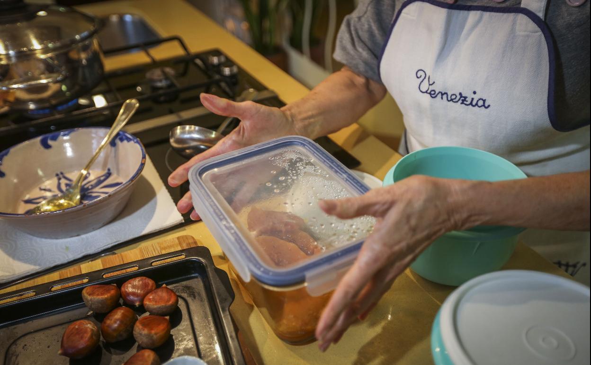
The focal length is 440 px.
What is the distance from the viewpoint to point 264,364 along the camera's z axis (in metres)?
0.57

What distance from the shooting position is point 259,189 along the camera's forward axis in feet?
1.94

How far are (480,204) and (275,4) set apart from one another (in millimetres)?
2147

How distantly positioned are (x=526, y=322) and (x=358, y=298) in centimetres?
17

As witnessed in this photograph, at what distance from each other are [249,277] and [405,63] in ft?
1.93

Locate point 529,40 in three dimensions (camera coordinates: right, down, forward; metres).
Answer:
(0.38, -0.23, 0.72)

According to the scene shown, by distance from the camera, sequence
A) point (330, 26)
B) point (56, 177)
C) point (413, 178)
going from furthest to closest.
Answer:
1. point (330, 26)
2. point (56, 177)
3. point (413, 178)

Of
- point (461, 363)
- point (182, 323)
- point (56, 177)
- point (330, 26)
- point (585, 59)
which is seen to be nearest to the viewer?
point (461, 363)

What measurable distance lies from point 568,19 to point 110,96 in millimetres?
1096

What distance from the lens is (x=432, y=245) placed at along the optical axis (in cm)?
58

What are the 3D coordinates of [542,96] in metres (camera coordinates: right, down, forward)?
(0.40, -0.14, 0.72)

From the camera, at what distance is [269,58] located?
94.3 inches

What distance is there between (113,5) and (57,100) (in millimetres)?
988

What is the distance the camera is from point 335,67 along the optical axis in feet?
8.30

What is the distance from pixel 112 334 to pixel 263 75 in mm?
971

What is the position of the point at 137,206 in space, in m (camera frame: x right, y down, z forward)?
(-0.30, 0.05, 0.84)

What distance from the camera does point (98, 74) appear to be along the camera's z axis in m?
1.14

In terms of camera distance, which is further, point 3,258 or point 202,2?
point 202,2

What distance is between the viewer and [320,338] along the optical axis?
467 mm

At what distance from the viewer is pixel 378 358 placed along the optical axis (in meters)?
0.56

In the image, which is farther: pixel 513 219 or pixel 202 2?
pixel 202 2

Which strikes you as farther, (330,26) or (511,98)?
(330,26)

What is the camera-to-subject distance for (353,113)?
38.7 inches
